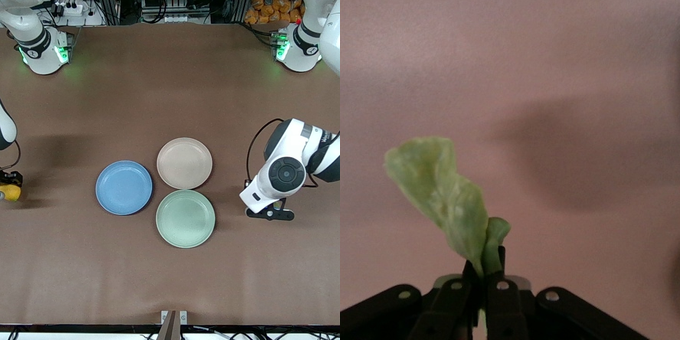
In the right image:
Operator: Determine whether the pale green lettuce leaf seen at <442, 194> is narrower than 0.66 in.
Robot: No
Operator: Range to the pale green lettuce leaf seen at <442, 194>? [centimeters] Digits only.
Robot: 14.0
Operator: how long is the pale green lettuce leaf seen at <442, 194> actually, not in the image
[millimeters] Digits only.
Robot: 64
